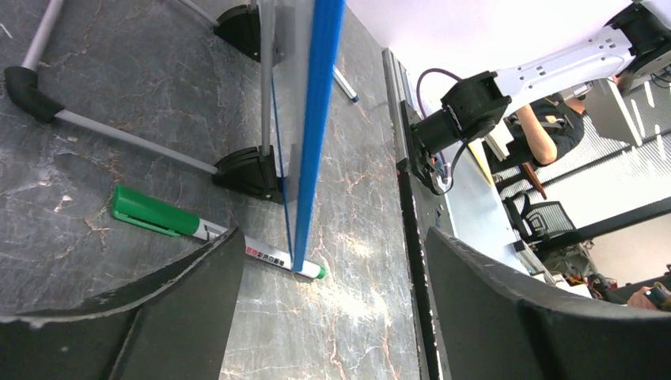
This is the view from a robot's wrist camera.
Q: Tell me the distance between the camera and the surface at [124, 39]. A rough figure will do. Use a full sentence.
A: The scene depth at the surface at [124, 39] is 211 mm.
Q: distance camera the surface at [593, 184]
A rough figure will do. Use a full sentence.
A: The camera sees the surface at [593, 184] at a depth of 3963 mm.
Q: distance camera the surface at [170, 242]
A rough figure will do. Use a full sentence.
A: From where the picture was taken, the surface at [170, 242] is about 176 mm away.
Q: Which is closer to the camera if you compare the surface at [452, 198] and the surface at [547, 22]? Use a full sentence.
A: Between the surface at [452, 198] and the surface at [547, 22], the one more in the foreground is the surface at [452, 198].
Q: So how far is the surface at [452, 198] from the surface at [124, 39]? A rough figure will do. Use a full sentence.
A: The Euclidean distance from the surface at [452, 198] to the surface at [124, 39] measures 546 mm.
